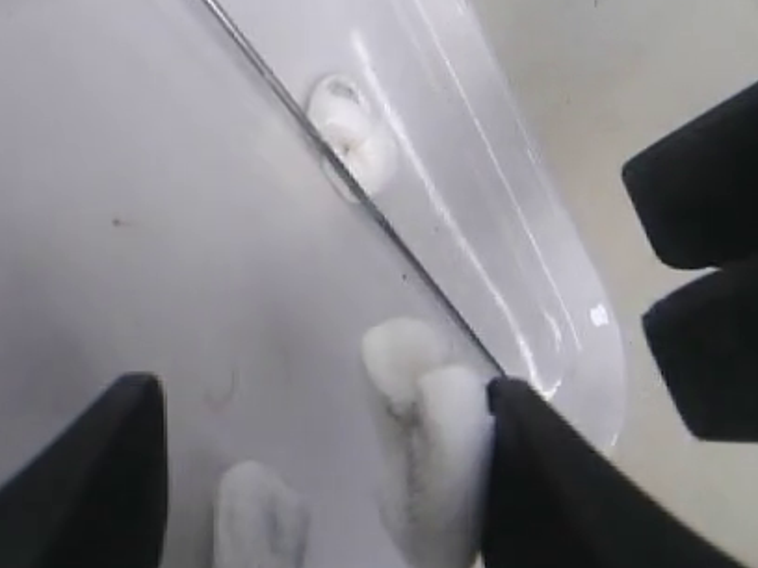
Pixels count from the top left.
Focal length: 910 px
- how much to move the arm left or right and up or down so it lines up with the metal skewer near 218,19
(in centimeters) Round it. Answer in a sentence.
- Adjust 2 cm left and 4 cm up.
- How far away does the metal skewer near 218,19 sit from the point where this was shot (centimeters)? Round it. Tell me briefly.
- About 20 cm from the camera.
